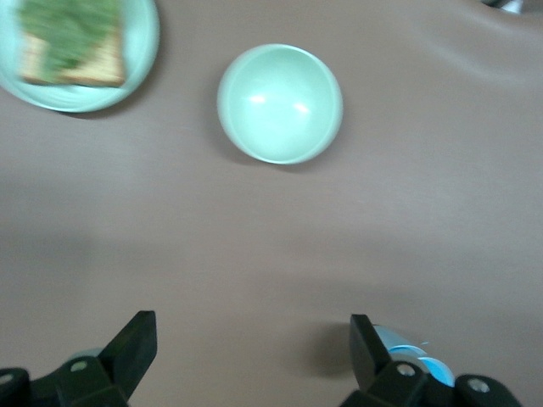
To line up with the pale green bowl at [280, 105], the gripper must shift right.
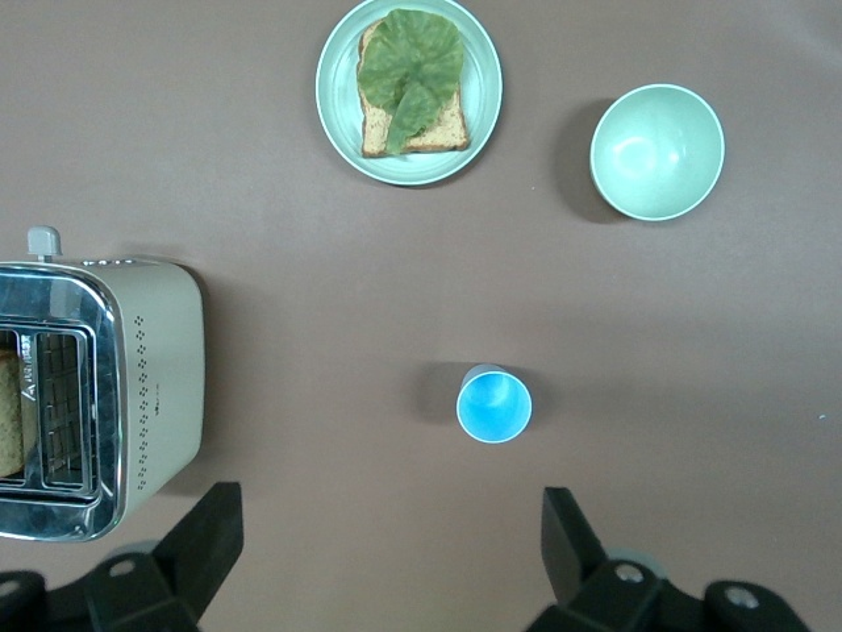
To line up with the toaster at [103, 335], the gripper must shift left.
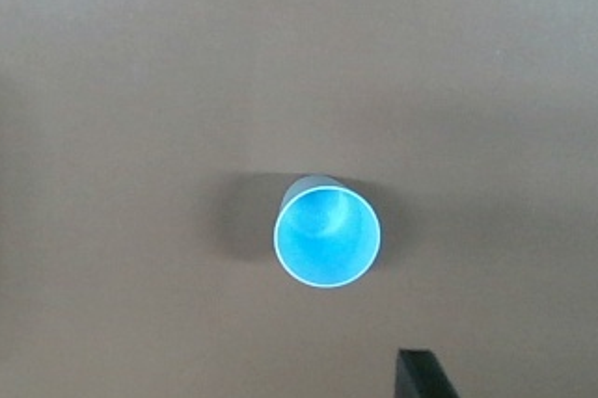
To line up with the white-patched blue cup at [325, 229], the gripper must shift right.
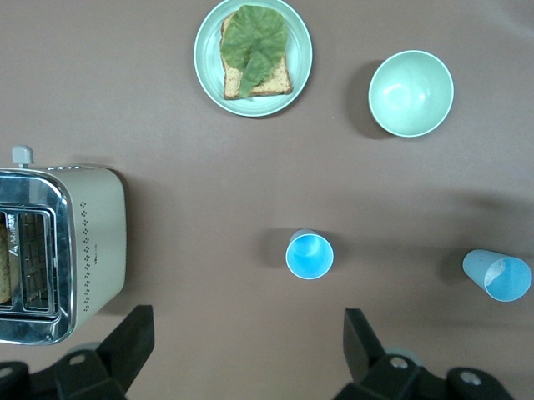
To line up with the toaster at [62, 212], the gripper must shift left.
